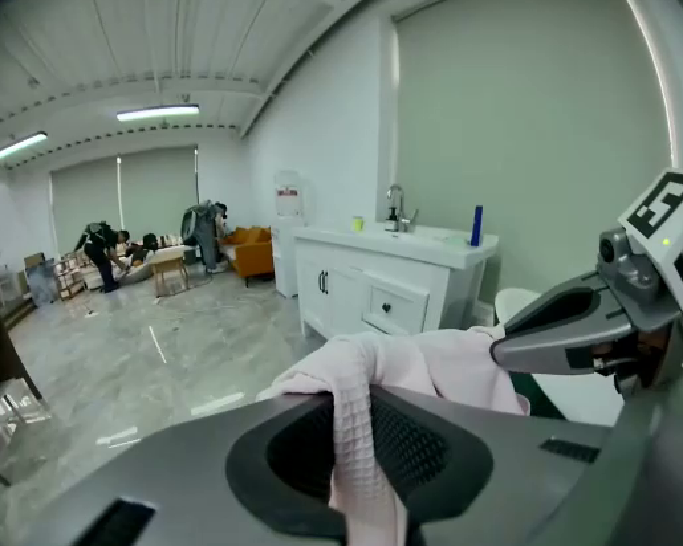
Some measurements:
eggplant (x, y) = eggplant not found
cloth pixel = x=362, y=455
